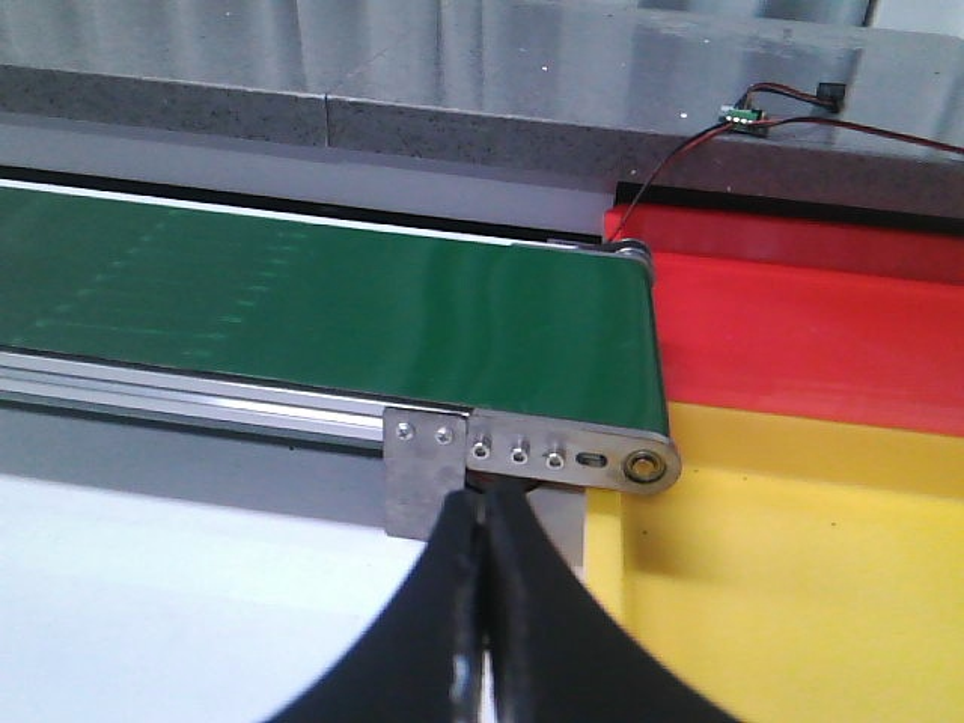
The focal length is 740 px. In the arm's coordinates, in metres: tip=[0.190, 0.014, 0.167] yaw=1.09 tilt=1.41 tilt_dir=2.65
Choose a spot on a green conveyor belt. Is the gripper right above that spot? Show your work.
Green conveyor belt: at (523, 330)
Going straight down, the gripper lands: below the picture
Offset right in the picture ≈ 0.021 m
Offset up in the picture ≈ 0.211 m
Picture right, in the arm's axes = (cos(yaw), sin(yaw)) = (cos(1.09), sin(1.09)) = (0.462, 0.887)
Picture up, in the arm's axes = (-sin(yaw), cos(yaw)) = (-0.887, 0.462)
Move = offset right * picture right + offset up * picture up = 0.021 * (0.462, 0.887) + 0.211 * (-0.887, 0.462) = (-0.177, 0.116) m
New position = tip + move = (0.190, 0.014) + (-0.177, 0.116) = (0.013, 0.130) m
Distance to move = sqrt((-0.177)^2 + 0.116^2) = 0.212 m
Lined up (within 0.02 m)? 0.212 >= 0.02, so no
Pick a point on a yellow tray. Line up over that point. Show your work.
Yellow tray: at (791, 579)
Going straight down, the gripper lands: below the picture
Offset right in the picture ≈ 0.133 m
Offset up in the picture ≈ 0.137 m
Picture right, in the arm's axes = (cos(yaw), sin(yaw)) = (cos(1.09), sin(1.09)) = (0.462, 0.887)
Picture up, in the arm's axes = (-sin(yaw), cos(yaw)) = (-0.887, 0.462)
Move = offset right * picture right + offset up * picture up = 0.133 * (0.462, 0.887) + 0.137 * (-0.887, 0.462) = (-0.060, 0.181) m
New position = tip + move = (0.190, 0.014) + (-0.060, 0.181) = (0.130, 0.195) m
Distance to move = sqrt((-0.060)^2 + 0.181^2) = 0.191 m
Lined up before moving (within 0.02 m)? 0.191 >= 0.02, so no
